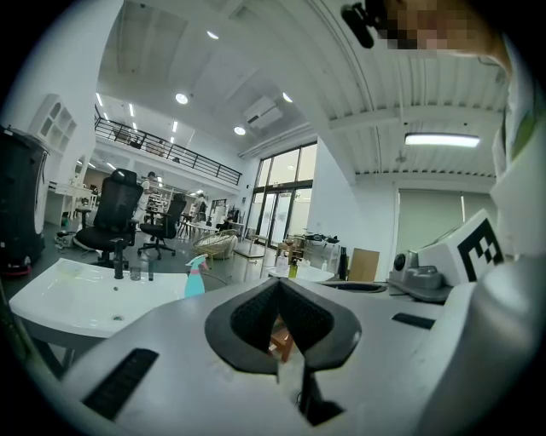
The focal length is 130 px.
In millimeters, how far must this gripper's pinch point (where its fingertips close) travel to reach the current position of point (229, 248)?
2543

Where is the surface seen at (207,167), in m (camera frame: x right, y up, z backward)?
(-3.138, 2.312, -5.382)

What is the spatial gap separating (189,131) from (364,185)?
7.254 m

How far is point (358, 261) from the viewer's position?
2502 mm

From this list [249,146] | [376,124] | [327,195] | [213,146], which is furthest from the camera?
[249,146]

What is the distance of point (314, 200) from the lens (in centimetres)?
362.7

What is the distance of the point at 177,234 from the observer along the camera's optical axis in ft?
11.232

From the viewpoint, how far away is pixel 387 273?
2036 millimetres

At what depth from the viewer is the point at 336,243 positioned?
270.2cm

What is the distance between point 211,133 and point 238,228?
185.25 inches

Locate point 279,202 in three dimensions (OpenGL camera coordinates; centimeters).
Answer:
(15.9, 55.1, -481.6)

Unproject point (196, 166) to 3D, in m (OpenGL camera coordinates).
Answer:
(-3.528, 2.270, -5.053)

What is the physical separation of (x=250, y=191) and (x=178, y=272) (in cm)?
485.9

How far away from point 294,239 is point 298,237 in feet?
0.416

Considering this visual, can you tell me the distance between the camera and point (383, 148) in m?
1.706

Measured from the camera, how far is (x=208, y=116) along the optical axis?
4402 millimetres

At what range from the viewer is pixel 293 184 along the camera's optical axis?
4444 mm

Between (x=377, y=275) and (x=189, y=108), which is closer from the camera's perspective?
(x=377, y=275)

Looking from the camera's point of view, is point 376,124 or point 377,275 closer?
point 376,124

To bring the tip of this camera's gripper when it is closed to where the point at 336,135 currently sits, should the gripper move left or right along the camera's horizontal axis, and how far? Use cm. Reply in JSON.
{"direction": "right", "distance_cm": 94.2}

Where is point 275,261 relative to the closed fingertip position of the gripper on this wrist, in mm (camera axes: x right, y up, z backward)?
(-9, -1065, -3032)

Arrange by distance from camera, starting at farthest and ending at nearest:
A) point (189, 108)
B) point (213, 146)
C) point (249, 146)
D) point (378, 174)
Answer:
point (249, 146) → point (213, 146) → point (189, 108) → point (378, 174)

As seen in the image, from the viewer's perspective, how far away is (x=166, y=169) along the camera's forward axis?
4019 millimetres

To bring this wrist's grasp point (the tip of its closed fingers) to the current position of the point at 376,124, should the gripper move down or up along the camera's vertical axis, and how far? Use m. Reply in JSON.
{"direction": "up", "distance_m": 1.247}

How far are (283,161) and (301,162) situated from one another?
0.931 metres

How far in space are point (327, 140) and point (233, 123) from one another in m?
5.041

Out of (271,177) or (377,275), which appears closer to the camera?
(377,275)
